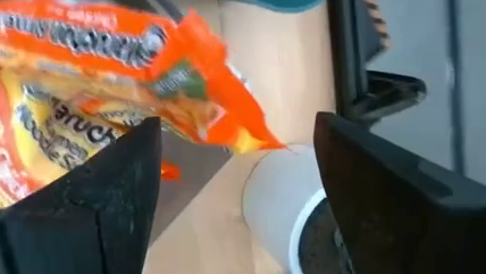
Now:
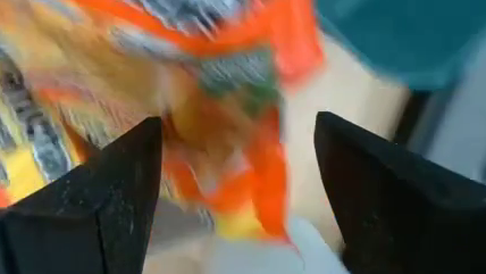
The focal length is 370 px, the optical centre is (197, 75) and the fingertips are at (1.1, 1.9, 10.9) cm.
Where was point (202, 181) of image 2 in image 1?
[199, 133]
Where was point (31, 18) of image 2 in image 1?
[51, 75]
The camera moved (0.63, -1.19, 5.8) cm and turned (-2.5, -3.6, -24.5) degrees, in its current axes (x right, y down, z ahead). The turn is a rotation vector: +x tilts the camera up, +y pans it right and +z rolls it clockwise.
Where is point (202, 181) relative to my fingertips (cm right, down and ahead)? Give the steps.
In image 1: (199, 133)
Lens distortion: small
Without the rotation = (199, 133) rotated by (2.5, 3.6, 24.5) degrees = (201, 118)
Disparity in y = 118 - 181 = -63 px
Pixels from centre = 118 - 75 = 43 px
Depth = (focal length × move down - pixels from centre × move ahead) / disparity = (370 × (-1.19) - 43 × 5.8) / (-63) = (-440.3 - 249.4) / (-63) = -689.7 / (-63) = 10.9 cm
Right of the camera = (x - centre x) × depth / focal length = (202 - 197) × 10.9 / 370 = 0.1 cm
Down from the camera = (y - centre y) × depth / focal length = (181 - 75) × 10.9 / 370 = 3.1 cm
From the fingertips = (right, down, depth) - fingertips = (0.1, 3.1, 10.9) - (1.1, 1.9, 10.9) = (-1.0, 1.2, 0.0) cm
If I closed now, would that point be between the fingertips? maybe
